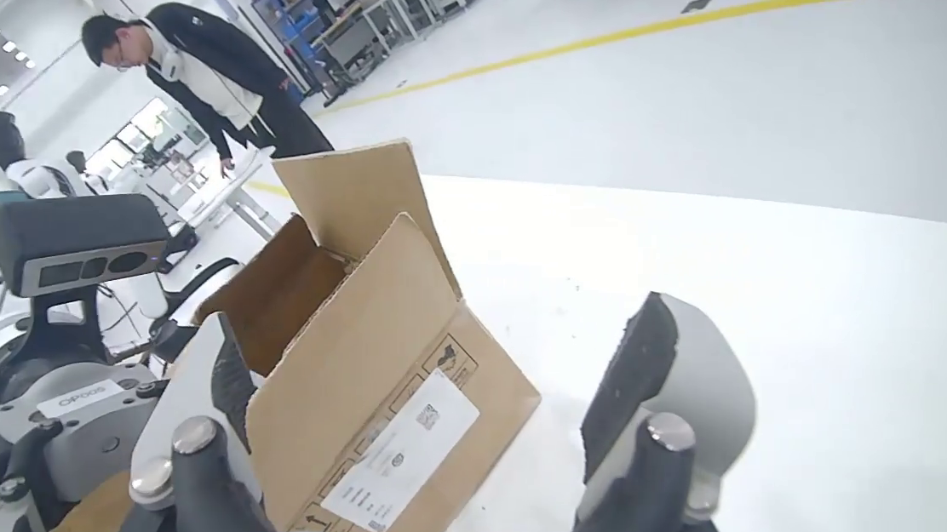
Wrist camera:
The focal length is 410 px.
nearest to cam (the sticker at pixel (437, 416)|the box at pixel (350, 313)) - the box
